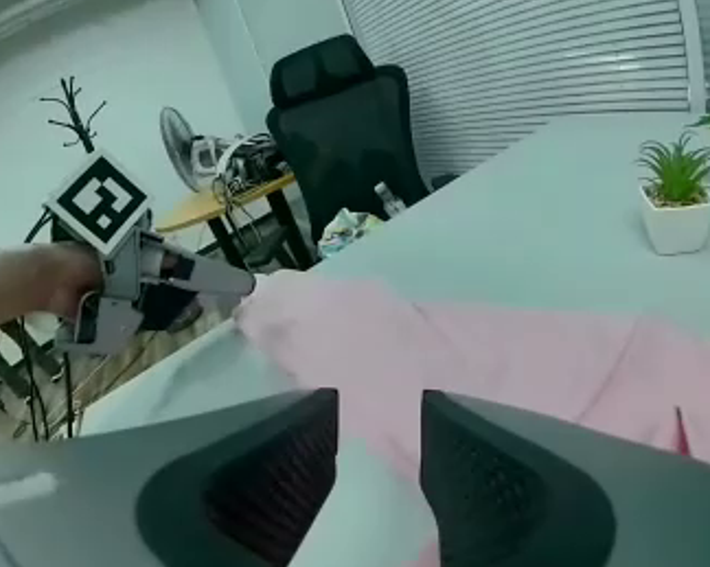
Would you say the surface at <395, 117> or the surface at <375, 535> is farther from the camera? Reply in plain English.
Comparing how far the surface at <395, 117> and the surface at <375, 535> are from the camera, the farther is the surface at <395, 117>.
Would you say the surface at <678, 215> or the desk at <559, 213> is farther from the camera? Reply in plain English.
Comparing how far the surface at <678, 215> and the desk at <559, 213> are from the camera, the farther is the desk at <559, 213>.
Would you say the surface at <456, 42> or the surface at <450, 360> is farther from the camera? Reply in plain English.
Comparing how far the surface at <456, 42> and the surface at <450, 360> are from the camera, the farther is the surface at <456, 42>.
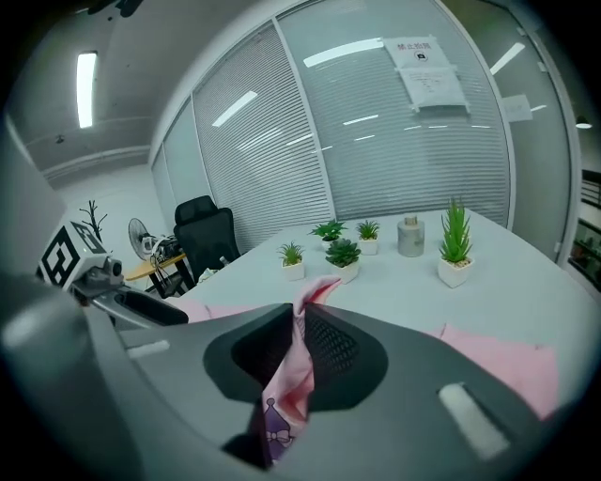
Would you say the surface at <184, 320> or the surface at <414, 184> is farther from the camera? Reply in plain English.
Comparing how far the surface at <184, 320> and the surface at <414, 184> are from the camera, the farther is the surface at <414, 184>.
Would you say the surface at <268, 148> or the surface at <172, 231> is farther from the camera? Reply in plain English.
Comparing how far the surface at <268, 148> and the surface at <172, 231> are from the camera, the farther is the surface at <172, 231>.
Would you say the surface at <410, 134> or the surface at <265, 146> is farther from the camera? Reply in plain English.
Comparing how far the surface at <410, 134> and the surface at <265, 146> are from the camera, the farther is the surface at <265, 146>.
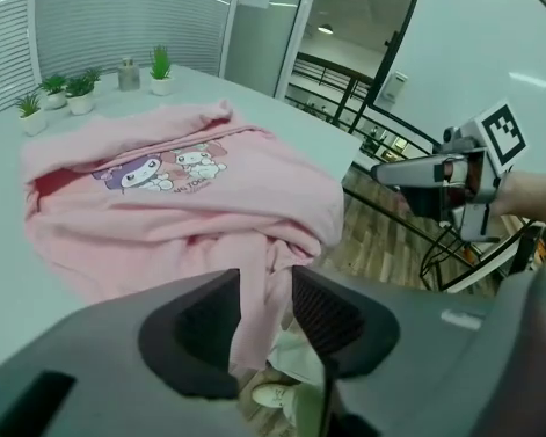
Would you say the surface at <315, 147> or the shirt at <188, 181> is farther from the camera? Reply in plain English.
Comparing how far the surface at <315, 147> and the shirt at <188, 181> are from the camera, the farther is the surface at <315, 147>.
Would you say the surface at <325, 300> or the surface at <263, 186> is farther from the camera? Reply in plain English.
Comparing how far the surface at <325, 300> and the surface at <263, 186> are from the camera, the farther is the surface at <263, 186>.
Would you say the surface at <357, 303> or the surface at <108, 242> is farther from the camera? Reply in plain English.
Comparing how far the surface at <357, 303> and the surface at <108, 242> are from the camera, the farther is the surface at <108, 242>.
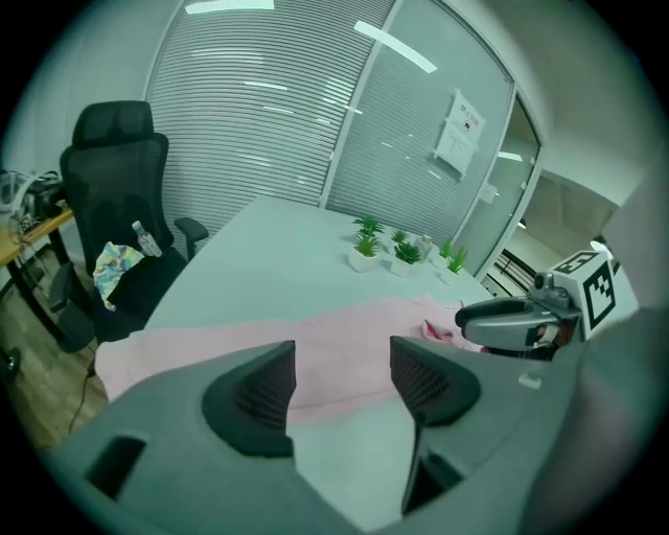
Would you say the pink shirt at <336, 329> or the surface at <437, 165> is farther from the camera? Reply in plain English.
Comparing how far the pink shirt at <336, 329> and the surface at <437, 165> are from the camera, the farther is the surface at <437, 165>.
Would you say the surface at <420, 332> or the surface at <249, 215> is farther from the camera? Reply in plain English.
Comparing how far the surface at <420, 332> and the surface at <249, 215> are from the camera, the farther is the surface at <249, 215>.
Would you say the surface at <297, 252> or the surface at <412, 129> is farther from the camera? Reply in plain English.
Comparing how far the surface at <297, 252> and the surface at <412, 129> are from the camera, the farther is the surface at <412, 129>.
